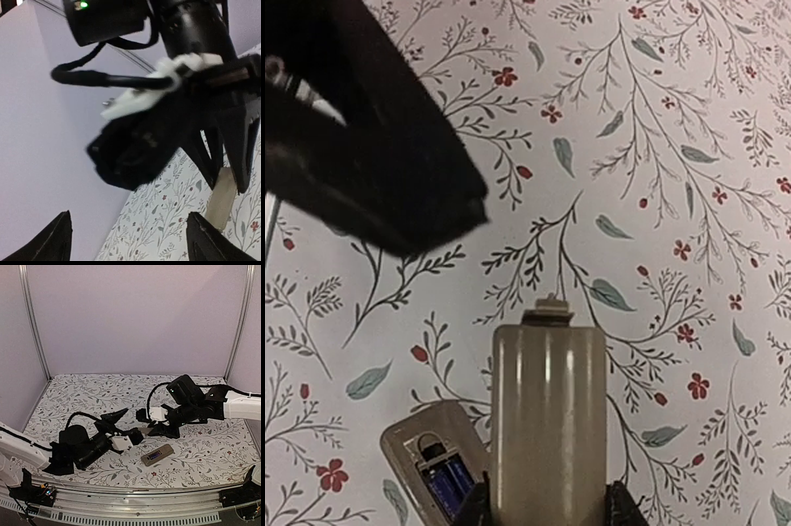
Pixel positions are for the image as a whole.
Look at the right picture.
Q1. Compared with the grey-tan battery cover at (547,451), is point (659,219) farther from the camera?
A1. yep

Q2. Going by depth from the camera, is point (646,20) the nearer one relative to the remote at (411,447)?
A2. nope

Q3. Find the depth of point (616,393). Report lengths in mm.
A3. 258 mm

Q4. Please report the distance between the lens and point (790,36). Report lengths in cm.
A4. 42.7 cm

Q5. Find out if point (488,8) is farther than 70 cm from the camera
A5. nope

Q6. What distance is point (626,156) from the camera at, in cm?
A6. 31.2 cm

